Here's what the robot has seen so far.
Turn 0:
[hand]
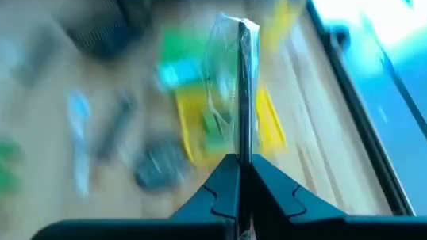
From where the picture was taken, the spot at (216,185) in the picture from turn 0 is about 2.9 inches away.
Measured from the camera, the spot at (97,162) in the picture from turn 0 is 15.2 inches away.
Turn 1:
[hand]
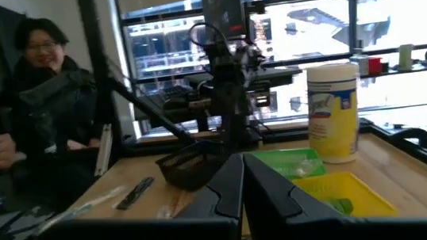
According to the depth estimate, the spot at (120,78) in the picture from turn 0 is 18.6 inches from the camera.
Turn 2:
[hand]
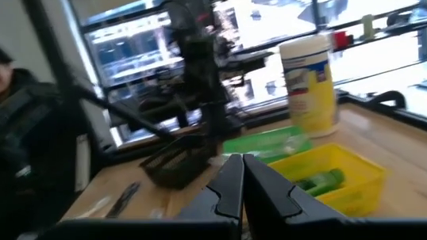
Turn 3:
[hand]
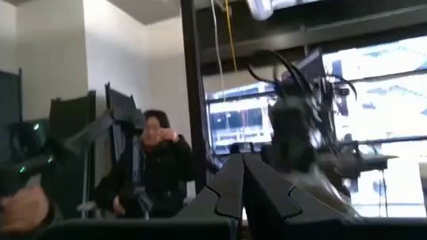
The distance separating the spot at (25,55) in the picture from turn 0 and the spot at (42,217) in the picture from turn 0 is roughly 11.8 inches.
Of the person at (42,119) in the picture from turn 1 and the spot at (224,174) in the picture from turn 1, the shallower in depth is the spot at (224,174) in the picture from turn 1.
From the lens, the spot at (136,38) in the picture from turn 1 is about 128.0 inches away.
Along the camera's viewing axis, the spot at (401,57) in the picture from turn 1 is 80.1 inches out.
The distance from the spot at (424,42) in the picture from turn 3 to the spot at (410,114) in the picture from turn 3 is 32.4 inches.
